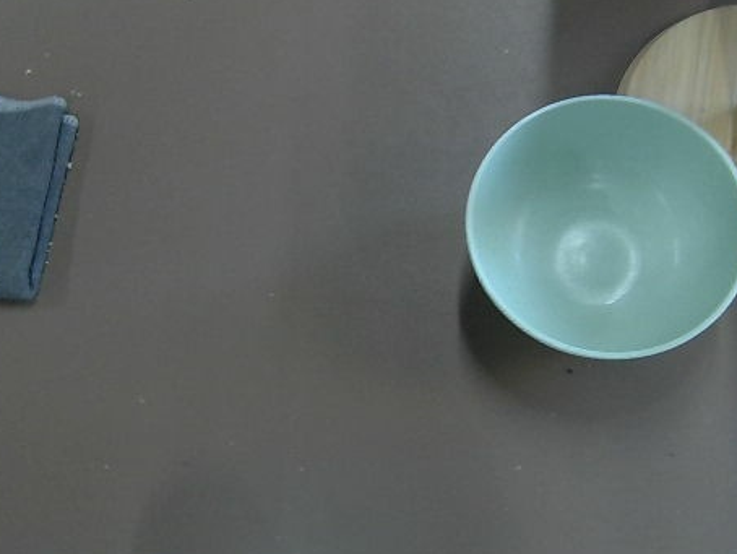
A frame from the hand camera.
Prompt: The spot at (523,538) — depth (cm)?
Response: 37.1 cm from the camera.

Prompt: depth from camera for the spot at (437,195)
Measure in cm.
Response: I'd estimate 43.2 cm.

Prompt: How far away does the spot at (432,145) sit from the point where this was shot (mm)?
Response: 442 mm from the camera.

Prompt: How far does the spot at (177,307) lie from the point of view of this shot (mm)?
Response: I'd say 436 mm.

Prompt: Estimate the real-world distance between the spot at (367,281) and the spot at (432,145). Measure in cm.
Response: Somewhere around 9.0 cm.

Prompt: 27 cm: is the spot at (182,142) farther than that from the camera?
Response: yes

